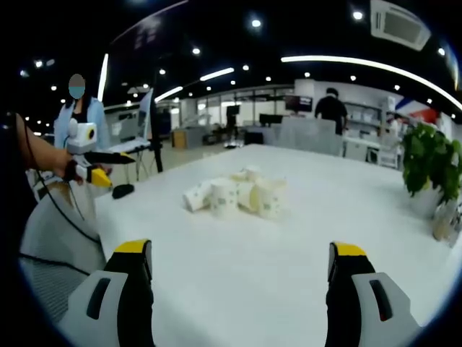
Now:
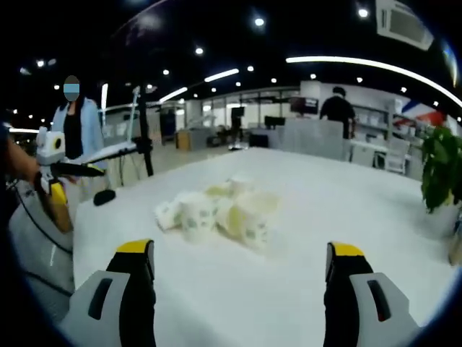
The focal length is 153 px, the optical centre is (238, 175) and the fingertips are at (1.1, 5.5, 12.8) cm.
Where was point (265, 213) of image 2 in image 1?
[278, 190]
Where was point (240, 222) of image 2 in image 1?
[258, 199]
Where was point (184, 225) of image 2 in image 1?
[213, 204]
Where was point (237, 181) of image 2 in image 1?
[252, 170]
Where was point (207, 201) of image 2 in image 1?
[232, 184]
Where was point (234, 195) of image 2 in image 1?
[251, 180]
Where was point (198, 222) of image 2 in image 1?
[228, 200]
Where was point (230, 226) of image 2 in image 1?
[250, 203]
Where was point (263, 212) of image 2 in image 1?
[275, 189]
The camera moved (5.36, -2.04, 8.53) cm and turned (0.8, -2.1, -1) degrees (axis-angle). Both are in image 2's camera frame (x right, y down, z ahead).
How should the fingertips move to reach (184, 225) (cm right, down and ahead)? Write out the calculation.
In image 1: (213, 204)
Lens distortion: too large to triangulate
Depth by eye ≈ 25.5 cm
Right of the camera ≈ -9.8 cm
Down from the camera ≈ 9.1 cm
Offset = (right, down, depth) - fingertips = (-9.8, 9.1, 25.5) - (1.1, 5.5, 12.8) = (-10.9, 3.6, 12.7) cm
Is that point where the fingertips would close? no
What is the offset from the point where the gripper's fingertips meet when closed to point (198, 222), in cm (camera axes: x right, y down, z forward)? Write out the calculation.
In image 1: (228, 200)
Lens distortion: small
Without the rotation = (228, 200) rotated by (-0.8, 2.1, 1) degrees = (233, 202)
Disparity in x = 233 - 198 = 35 px
Pixels from centre = 233 - 238 = -5 px
Depth = (focal length · move right - pixels from centre · move ahead) / disparity = (153 · 5.36 - (-5) · 8.53) / 35 = (820.08 - (-42.65)) / 35 = 862.73 / 35 = 24.6 cm
Right of the camera ≈ -6.8 cm
Down from the camera ≈ 8.0 cm
Offset = (right, down, depth) - fingertips = (-6.8, 8.0, 24.6) - (1.1, 5.5, 12.8) = (-7.9, 2.5, 11.8) cm
Is that point where the fingertips would close? no
